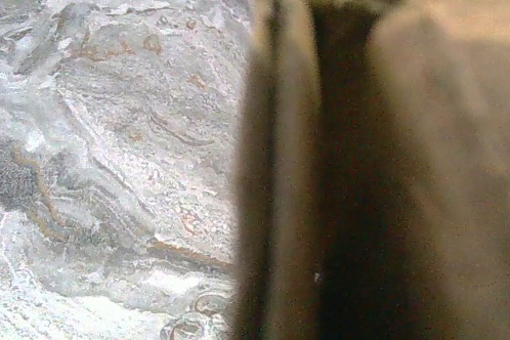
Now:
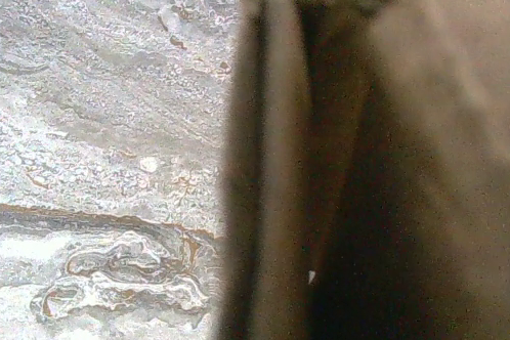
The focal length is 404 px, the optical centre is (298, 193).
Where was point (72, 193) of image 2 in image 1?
[211, 241]
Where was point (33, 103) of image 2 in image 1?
[197, 167]
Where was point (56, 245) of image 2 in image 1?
[191, 283]
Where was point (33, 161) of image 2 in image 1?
[188, 211]
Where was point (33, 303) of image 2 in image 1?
[163, 331]
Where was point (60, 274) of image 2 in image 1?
[189, 310]
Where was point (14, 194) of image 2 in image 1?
[170, 235]
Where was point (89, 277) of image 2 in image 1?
[210, 317]
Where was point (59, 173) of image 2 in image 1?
[205, 224]
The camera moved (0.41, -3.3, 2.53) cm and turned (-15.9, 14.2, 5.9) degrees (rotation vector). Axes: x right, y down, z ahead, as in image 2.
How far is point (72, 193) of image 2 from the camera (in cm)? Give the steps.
In image 1: (211, 241)
Lens distortion: small
Corrected for the turn = (211, 241) rotated by (15.9, -14.2, -5.9) degrees = (97, 142)
Shift in y = 142 - 193 = -51 px
Pixels from centre = 142 - 193 = -51 px
Depth = (focal length * move down - pixels from centre * move ahead) / shift = (404 * (-3.3) - (-51) * 2.53) / (-51) = (-1333.2 - (-129.03)) / (-51) = -1204.17 / (-51) = 23.6 cm
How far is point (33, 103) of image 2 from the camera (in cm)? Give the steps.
In image 1: (197, 167)
Lens distortion: small
Corrected for the turn = (197, 167) rotated by (15.9, -14.2, -5.9) degrees = (62, 58)
Shift in y = 58 - 103 = -45 px
Pixels from centre = 58 - 193 = -135 px
Depth = (focal length * move down - pixels from centre * move ahead) / shift = (404 * (-3.3) - (-135) * 2.53) / (-45) = (-1333.2 - (-341.55)) / (-45) = -991.65 / (-45) = 22.0 cm
